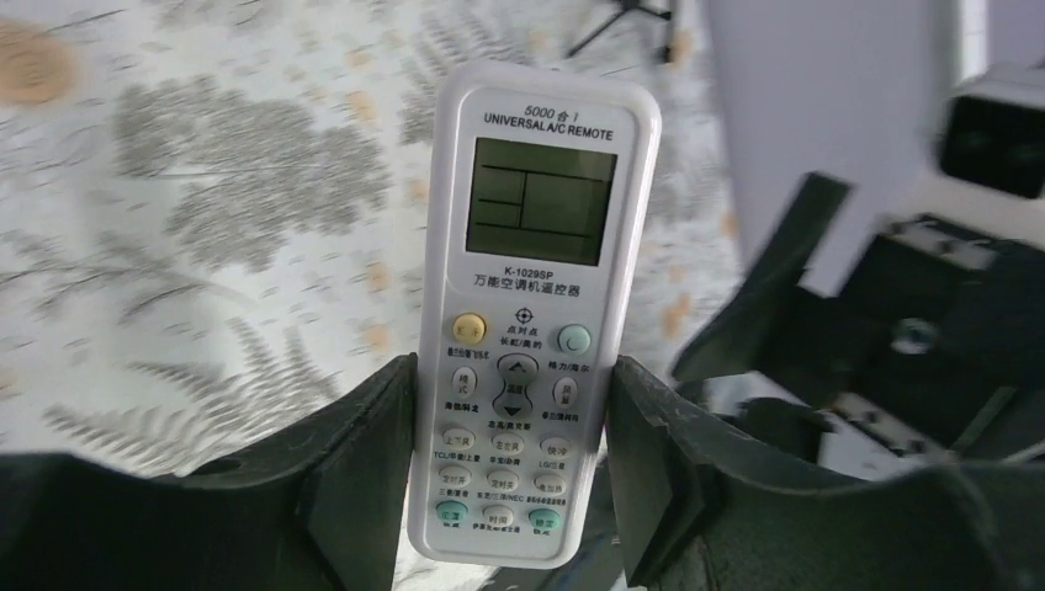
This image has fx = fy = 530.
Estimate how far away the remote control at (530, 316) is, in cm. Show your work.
Physical span ≈ 4.6 cm
Edges: (422, 307), (621, 325)
Span in the image = √((621 - 422)² + (325 - 307)²) = 200 px
Distance from the camera = focal length × physical span / span in the image = 530 × 4.6 / 200 = 12.2 cm
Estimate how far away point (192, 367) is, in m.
0.23
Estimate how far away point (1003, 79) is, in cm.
20.3
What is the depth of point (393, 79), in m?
0.32
